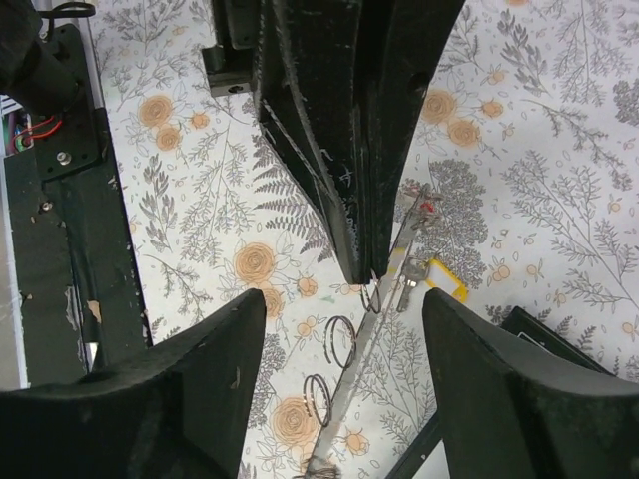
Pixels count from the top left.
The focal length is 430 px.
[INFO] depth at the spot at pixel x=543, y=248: 372 mm
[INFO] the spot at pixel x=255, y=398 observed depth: 380 mm
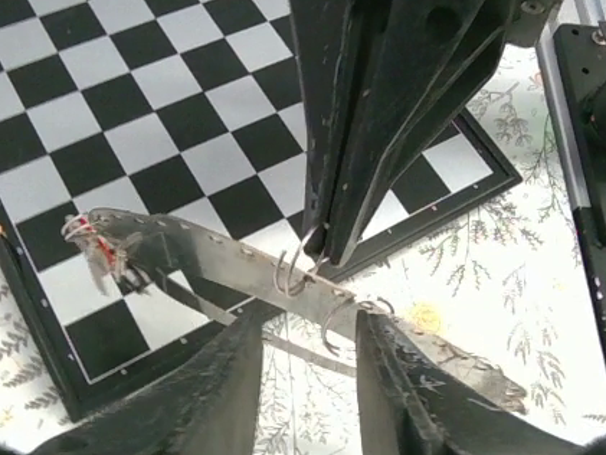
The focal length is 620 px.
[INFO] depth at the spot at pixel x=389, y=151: 157 mm
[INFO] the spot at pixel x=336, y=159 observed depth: 159 mm
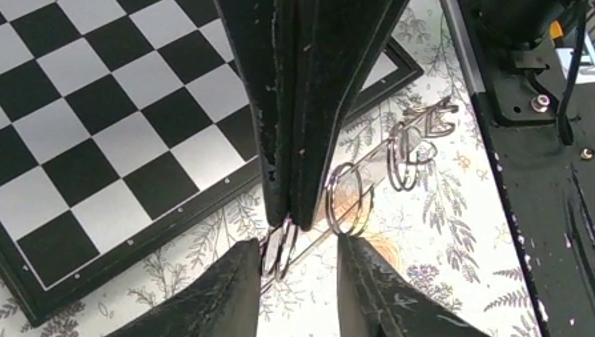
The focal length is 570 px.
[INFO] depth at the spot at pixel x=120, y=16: 413 mm
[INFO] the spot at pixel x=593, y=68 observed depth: 492 mm
